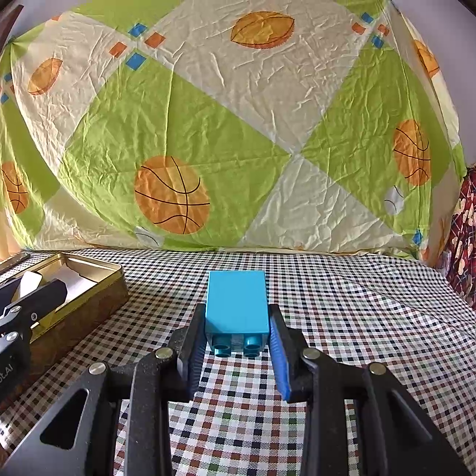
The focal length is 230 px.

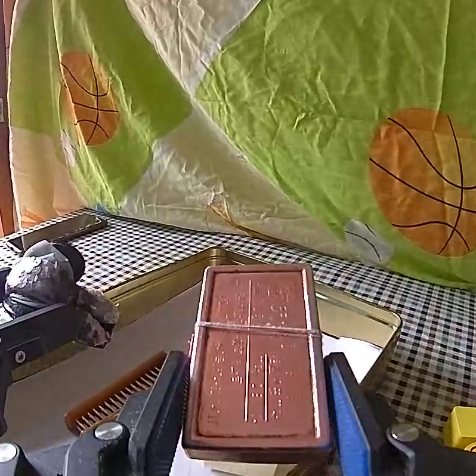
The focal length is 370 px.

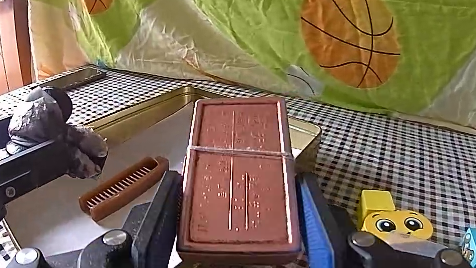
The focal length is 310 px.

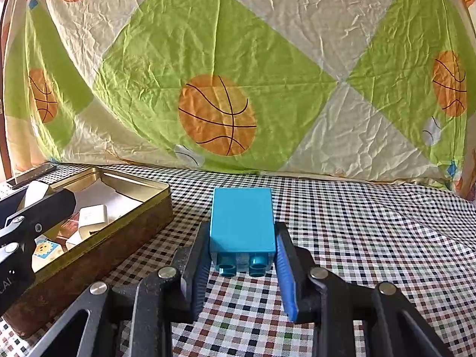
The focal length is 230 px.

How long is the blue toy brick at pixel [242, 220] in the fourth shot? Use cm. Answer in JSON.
{"answer_cm": 4.5}
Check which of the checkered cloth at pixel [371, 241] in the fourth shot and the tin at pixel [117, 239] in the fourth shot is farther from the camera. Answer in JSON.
{"answer": "checkered cloth"}
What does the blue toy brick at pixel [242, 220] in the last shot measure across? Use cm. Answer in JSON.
{"answer_cm": 3.2}
